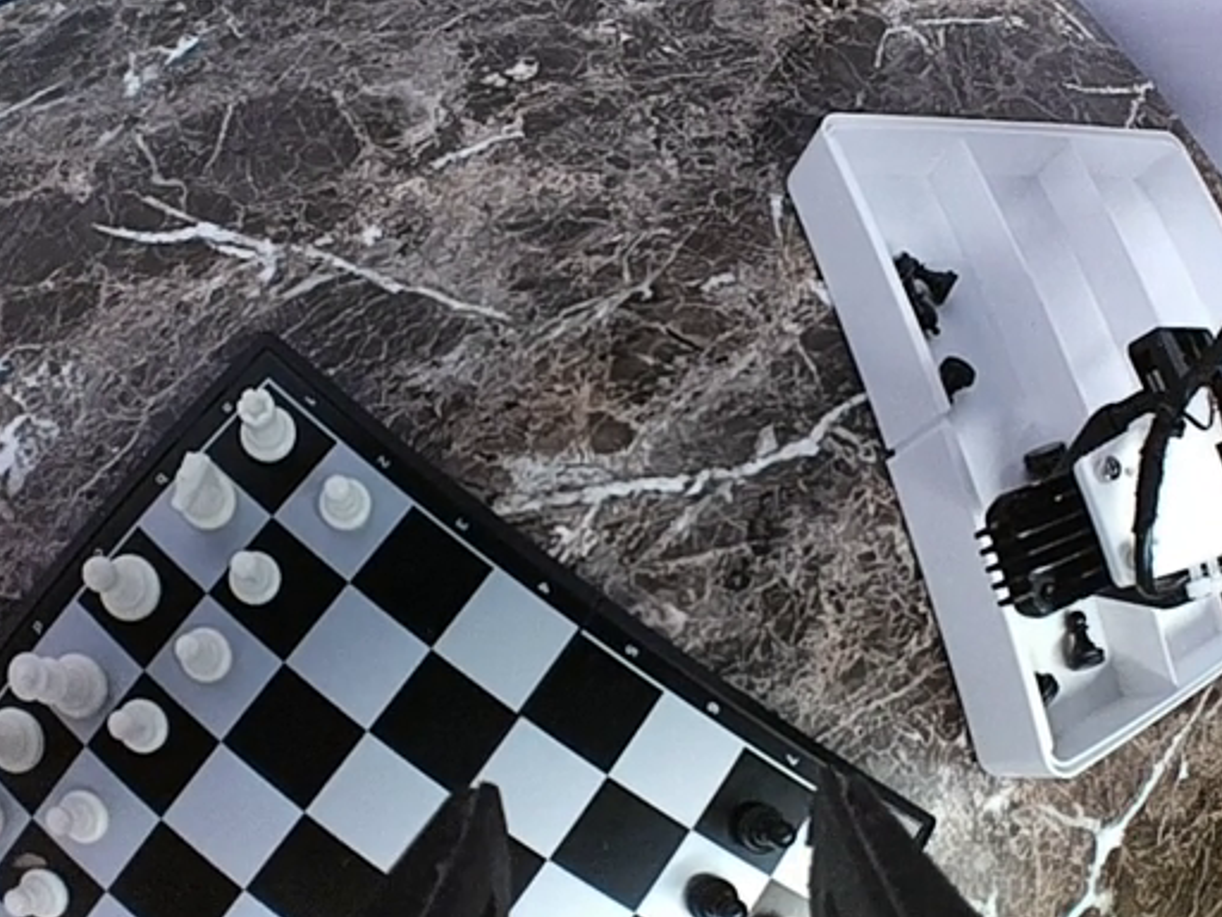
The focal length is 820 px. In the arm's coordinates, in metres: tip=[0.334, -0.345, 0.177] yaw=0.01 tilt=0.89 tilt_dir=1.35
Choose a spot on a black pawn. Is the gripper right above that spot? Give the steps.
Black pawn: pixel (712, 896)
Where the gripper would land: (524, 777)
Error right in the image ≈ 0.057 m
Error up in the image ≈ -0.040 m
Image right, in the arm's axes = (cos(yaw), sin(yaw)) = (cos(0.01), sin(0.01)) = (1.000, 0.010)
Image up, in the arm's axes = (-sin(yaw), cos(yaw)) = (-0.010, 1.000)
Move = error right × image right + error up × image up = 0.057 × (1.000, 0.010) + (-0.040) × (-0.010, 1.000) = (0.057, -0.039) m
Goal = tip + move = (0.334, -0.345) + (0.057, -0.039) = (0.391, -0.384) m
Distance to move = √(0.057² + (-0.039)²) = 0.069 m
Lined up (within 0.02 m)? 0.069 ≥ 0.02, so no
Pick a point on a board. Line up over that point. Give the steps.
Board: pixel (426, 657)
Where the gripper would land: (524, 777)
Error right in the image ≈ -0.030 m
Error up in the image ≈ 0.034 m
Image right, in the arm's axes = (cos(yaw), sin(yaw)) = (cos(0.01), sin(0.01)) = (1.000, 0.010)
Image up, in the arm's axes = (-sin(yaw), cos(yaw)) = (-0.010, 1.000)
Move = error right × image right + error up × image up = -0.030 × (1.000, 0.010) + 0.034 × (-0.010, 1.000) = (-0.030, 0.034) m
Goal = tip + move = (0.334, -0.345) + (-0.030, 0.034) = (0.304, -0.311) m
Distance to move = √((-0.030)² + 0.034²) = 0.045 m
Lined up before the move (within 0.02 m)? 0.045 ≥ 0.02, so no
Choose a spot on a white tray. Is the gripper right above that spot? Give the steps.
White tray: pixel (1082, 237)
Where the gripper would land: (524, 777)
Error right in the image ≈ 0.272 m
Error up in the image ≈ 0.236 m
Image right, in the arm's axes = (cos(yaw), sin(yaw)) = (cos(0.01), sin(0.01)) = (1.000, 0.010)
Image up, in the arm's axes = (-sin(yaw), cos(yaw)) = (-0.010, 1.000)
Move = error right × image right + error up × image up = 0.272 × (1.000, 0.010) + 0.236 × (-0.010, 1.000) = (0.270, 0.239) m
Goal = tip + move = (0.334, -0.345) + (0.270, 0.239) = (0.604, -0.106) m
Distance to move = √(0.270² + 0.239²) = 0.361 m
Lined up (within 0.02 m)? 0.361 ≥ 0.02, so no
